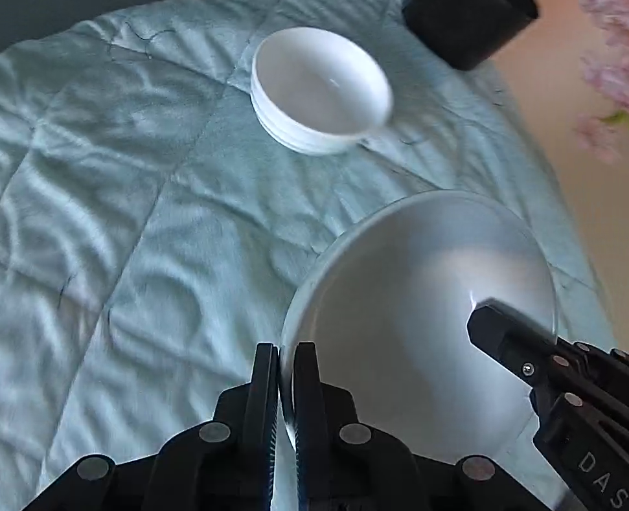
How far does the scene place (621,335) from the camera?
0.377 meters

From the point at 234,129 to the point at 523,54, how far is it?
390 millimetres

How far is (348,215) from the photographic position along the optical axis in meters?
0.279

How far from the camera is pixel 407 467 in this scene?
6.8cm

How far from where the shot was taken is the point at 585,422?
3.96 inches

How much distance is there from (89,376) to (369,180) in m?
0.232

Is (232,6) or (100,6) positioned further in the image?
(100,6)

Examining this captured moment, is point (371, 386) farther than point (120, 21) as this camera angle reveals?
No

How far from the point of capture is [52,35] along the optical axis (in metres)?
0.232

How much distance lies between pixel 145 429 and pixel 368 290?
0.151m

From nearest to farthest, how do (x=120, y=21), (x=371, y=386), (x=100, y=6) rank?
1. (x=371, y=386)
2. (x=120, y=21)
3. (x=100, y=6)

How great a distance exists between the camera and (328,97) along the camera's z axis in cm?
29.3

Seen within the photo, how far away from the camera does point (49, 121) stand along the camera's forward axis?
214mm

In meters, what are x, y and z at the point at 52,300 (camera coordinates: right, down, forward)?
(-0.153, 0.027, 0.196)

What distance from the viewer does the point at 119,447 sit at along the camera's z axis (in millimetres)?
188

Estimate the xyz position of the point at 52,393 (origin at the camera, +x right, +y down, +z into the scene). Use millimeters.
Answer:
(-148, 80, 182)

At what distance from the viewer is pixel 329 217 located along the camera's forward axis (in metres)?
0.272

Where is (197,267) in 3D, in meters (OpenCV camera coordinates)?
(-0.070, 0.008, 0.232)

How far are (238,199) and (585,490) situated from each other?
23.9cm

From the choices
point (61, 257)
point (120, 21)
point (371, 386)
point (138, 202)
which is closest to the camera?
point (371, 386)

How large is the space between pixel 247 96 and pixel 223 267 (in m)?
0.131

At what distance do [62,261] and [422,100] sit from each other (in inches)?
12.49

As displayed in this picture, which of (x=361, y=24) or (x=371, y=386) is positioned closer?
(x=371, y=386)
